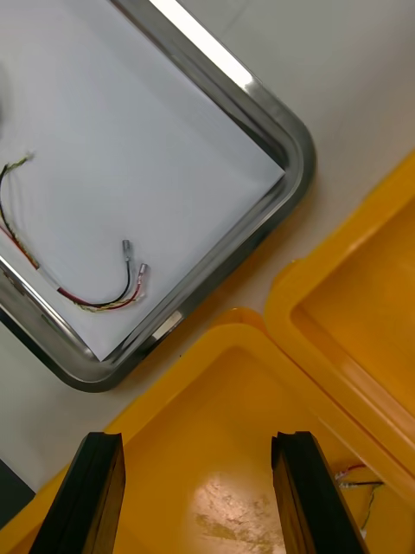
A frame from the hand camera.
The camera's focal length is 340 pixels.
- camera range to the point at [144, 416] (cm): 22.5
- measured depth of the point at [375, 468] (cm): 20.7
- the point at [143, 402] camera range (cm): 22.4
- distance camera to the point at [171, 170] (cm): 25.8
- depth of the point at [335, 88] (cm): 23.4
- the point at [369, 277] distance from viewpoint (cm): 24.9
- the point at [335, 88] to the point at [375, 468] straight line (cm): 25.0
